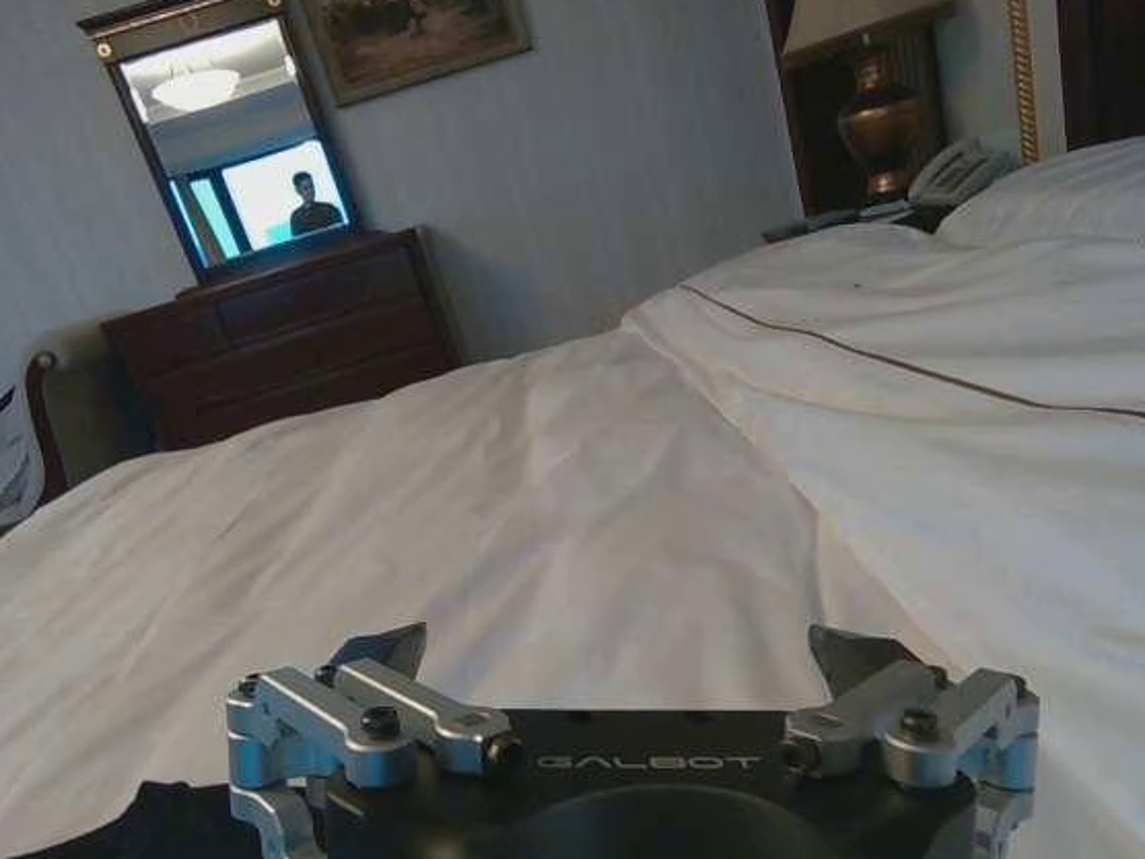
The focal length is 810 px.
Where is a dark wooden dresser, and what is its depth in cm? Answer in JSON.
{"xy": [347, 326], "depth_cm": 289.4}
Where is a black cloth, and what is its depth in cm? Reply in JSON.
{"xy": [314, 217], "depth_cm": 322.0}
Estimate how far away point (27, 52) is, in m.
2.943
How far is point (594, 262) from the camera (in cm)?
342.0
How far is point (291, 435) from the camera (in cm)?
134.6
